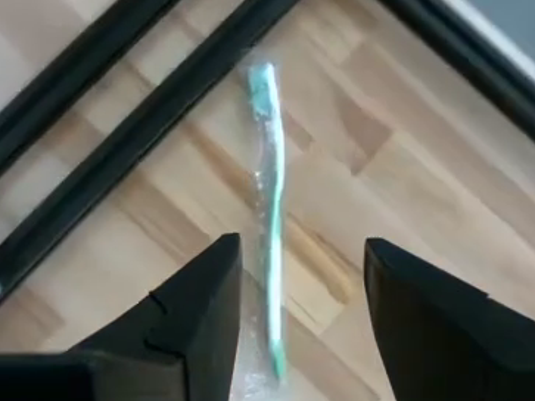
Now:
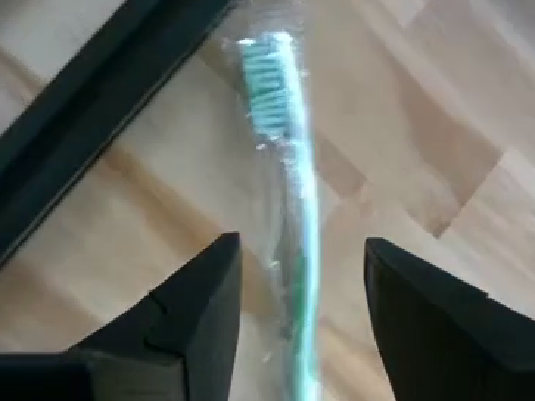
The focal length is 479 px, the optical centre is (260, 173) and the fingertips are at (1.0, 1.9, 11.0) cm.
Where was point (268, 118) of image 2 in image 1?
[260, 104]
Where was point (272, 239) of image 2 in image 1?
[260, 165]
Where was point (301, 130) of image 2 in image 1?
[277, 110]
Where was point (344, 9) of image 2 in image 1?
[304, 53]
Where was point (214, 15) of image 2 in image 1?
[236, 56]
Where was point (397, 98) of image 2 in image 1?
[332, 98]
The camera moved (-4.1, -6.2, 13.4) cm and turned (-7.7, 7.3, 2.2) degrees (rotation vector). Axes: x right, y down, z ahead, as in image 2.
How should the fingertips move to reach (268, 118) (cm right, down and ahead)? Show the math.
Match in image 1: (260, 104)
Lens distortion: small
Corrected for the turn = (260, 104) rotated by (7.7, -7.3, -2.2) degrees = (194, 37)
Shift in y = 37 - 118 = -81 px
Pixels from centre = 37 - 173 = -136 px
Depth = (focal length * move down - pixels from centre * move ahead) / shift = (479 * (-6.2) - (-136) * 13.4) / (-81) = (-2969.8 - (-1822.4)) / (-81) = -1147.4 / (-81) = 14.2 cm
Right of the camera = (x - centre x) * depth / focal length = (268 - 260) * 14.2 / 479 = 0.2 cm
Down from the camera = (y - centre y) * depth / focal length = (118 - 173) * 14.2 / 479 = -1.6 cm
Offset = (right, down, depth) - fingertips = (0.2, -1.6, 14.2) - (1.0, 1.9, 11.0) = (-0.8, -3.5, 3.2) cm
Between the fingers? no
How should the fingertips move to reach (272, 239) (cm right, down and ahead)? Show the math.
Match in image 1: (260, 165)
Lens distortion: small
Corrected for the turn = (260, 165) rotated by (7.7, -7.3, -2.2) degrees = (197, 101)
Shift in y = 101 - 239 = -138 px
Pixels from centre = 101 - 173 = -72 px
Depth = (focal length * move down - pixels from centre * move ahead) / shift = (479 * (-6.2) - (-72) * 13.4) / (-138) = (-2969.8 - (-964.8)) / (-138) = -2005 / (-138) = 14.5 cm
Right of the camera = (x - centre x) * depth / focal length = (272 - 260) * 14.5 / 479 = 0.4 cm
Down from the camera = (y - centre y) * depth / focal length = (239 - 173) * 14.5 / 479 = 2.0 cm
Offset = (right, down, depth) - fingertips = (0.4, 2.0, 14.5) - (1.0, 1.9, 11.0) = (-0.6, 0.1, 3.5) cm
Between the fingers? no
